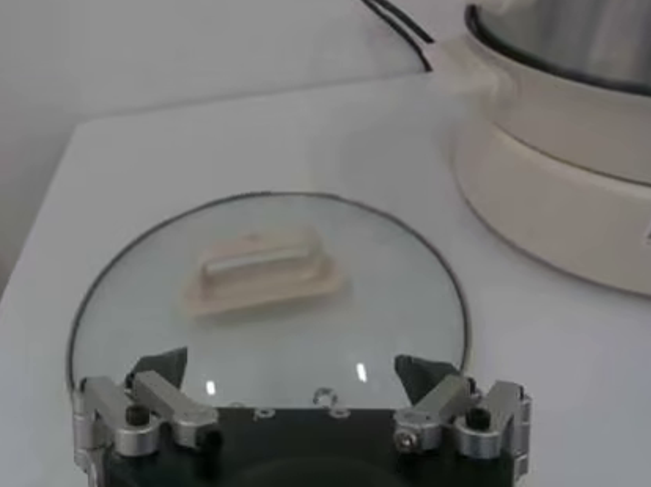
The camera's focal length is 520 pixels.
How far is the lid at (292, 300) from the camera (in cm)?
37.9
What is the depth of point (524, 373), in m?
0.315
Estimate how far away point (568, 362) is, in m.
0.316
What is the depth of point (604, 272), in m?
0.340
